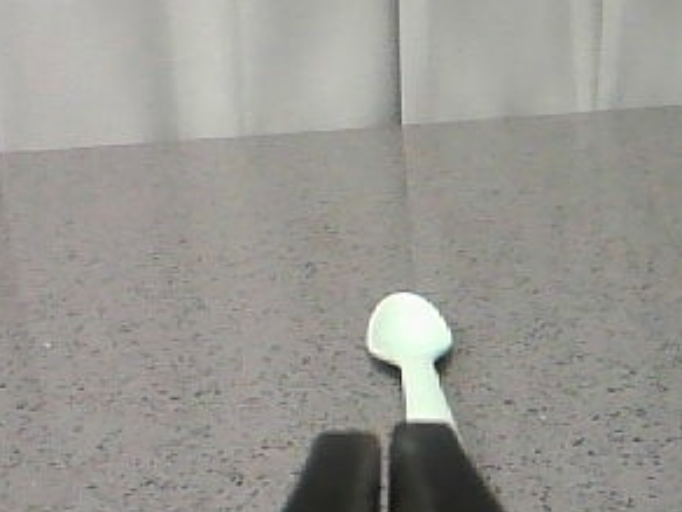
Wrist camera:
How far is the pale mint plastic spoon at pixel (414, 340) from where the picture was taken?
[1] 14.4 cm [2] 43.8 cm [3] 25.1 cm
2
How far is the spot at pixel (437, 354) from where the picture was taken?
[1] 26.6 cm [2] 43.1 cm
2
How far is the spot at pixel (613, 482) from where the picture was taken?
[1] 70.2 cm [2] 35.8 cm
2
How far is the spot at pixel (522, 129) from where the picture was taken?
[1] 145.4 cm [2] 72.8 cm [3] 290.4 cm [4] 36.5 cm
2
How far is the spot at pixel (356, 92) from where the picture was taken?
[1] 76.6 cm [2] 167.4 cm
1
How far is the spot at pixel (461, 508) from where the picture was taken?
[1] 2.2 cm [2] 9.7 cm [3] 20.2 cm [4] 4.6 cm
2
